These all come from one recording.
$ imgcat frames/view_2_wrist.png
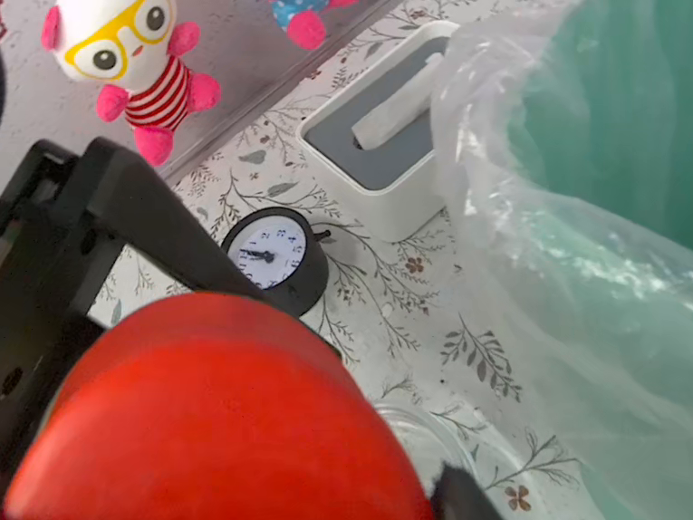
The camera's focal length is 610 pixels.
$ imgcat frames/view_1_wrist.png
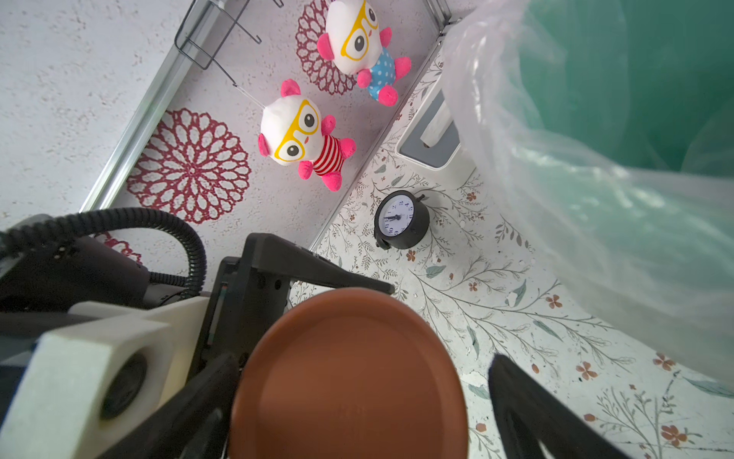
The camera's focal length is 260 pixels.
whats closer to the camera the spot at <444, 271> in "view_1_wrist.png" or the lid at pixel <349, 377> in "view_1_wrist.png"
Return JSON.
{"value": "lid at pixel <349, 377> in \"view_1_wrist.png\""}
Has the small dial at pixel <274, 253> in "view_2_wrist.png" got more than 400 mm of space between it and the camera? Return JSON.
{"value": true}
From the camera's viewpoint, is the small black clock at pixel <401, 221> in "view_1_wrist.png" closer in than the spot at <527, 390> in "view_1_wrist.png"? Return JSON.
{"value": false}
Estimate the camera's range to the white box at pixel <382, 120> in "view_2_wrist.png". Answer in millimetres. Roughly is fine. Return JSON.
{"value_mm": 504}
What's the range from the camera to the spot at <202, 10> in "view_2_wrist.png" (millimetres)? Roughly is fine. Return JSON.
{"value_mm": 649}
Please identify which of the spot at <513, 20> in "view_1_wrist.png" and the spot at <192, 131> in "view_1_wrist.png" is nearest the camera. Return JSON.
{"value": "spot at <513, 20> in \"view_1_wrist.png\""}
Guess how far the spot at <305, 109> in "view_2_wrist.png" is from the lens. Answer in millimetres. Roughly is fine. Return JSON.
{"value_mm": 659}
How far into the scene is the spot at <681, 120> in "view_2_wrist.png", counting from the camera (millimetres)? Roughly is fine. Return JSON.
{"value_mm": 302}
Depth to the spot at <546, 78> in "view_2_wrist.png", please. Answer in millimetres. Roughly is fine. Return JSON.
{"value_mm": 219}
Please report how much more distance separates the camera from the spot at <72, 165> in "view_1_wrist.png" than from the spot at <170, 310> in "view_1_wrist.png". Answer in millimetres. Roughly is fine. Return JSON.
{"value_mm": 293}
